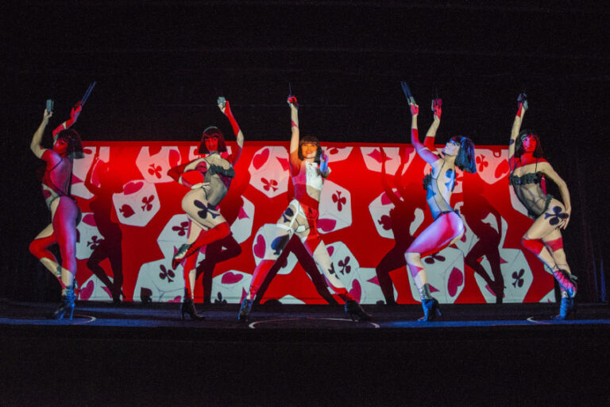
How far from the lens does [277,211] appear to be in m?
5.19

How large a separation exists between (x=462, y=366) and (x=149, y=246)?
4.38 m

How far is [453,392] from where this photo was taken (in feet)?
6.47

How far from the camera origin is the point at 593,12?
3803mm

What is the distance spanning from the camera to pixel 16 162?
5324mm

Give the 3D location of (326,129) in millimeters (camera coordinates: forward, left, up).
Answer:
(5305, -324, 1090)

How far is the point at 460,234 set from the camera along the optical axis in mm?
3230

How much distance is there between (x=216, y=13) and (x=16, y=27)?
2228 mm

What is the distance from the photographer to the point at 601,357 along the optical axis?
84.7 inches

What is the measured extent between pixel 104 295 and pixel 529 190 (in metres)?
5.43

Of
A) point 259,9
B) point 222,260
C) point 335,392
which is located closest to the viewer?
point 335,392

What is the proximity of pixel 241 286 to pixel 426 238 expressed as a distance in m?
2.82

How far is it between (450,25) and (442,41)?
176 millimetres

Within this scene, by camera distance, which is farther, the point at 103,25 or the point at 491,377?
the point at 103,25

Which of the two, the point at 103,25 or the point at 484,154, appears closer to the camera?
the point at 103,25

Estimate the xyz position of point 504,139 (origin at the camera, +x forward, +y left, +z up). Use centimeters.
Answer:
(550, -308, 98)

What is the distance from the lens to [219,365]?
2.08 m

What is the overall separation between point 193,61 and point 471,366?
165 inches

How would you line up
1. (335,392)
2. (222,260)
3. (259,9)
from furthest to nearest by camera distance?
(222,260)
(259,9)
(335,392)

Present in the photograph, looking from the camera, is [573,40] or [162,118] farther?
[162,118]

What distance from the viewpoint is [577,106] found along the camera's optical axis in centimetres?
510

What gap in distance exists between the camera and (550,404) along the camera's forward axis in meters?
1.93

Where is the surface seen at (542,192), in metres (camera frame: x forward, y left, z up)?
(3.59, -2.39, 0.11)
